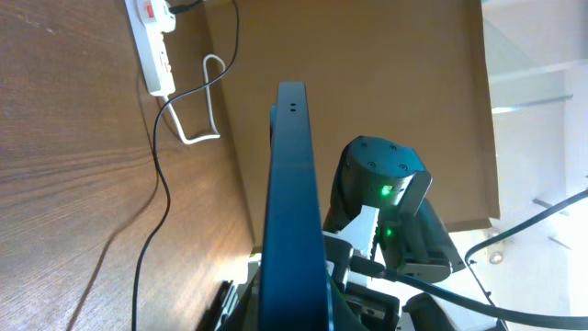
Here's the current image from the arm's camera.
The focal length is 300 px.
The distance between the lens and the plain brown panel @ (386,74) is 34.0 inches.
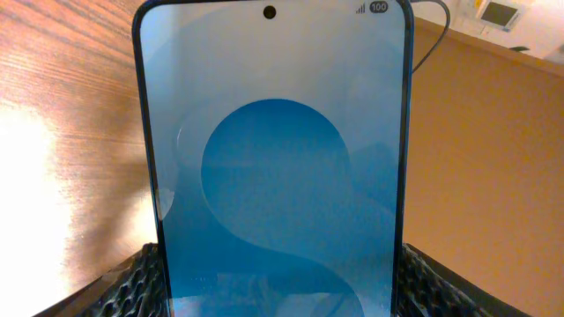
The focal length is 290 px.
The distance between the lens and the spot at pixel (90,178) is 10.1 inches.
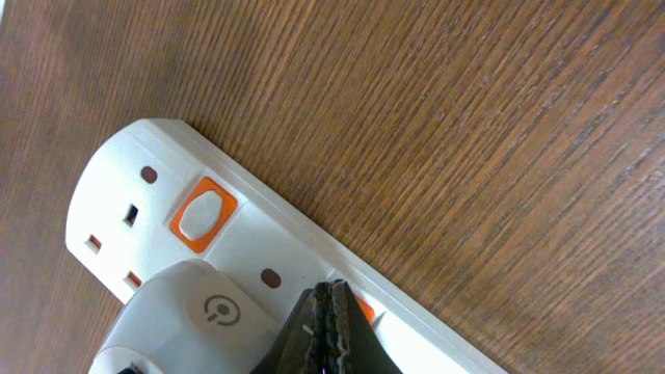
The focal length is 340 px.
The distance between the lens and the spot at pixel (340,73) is 4.3 inches.
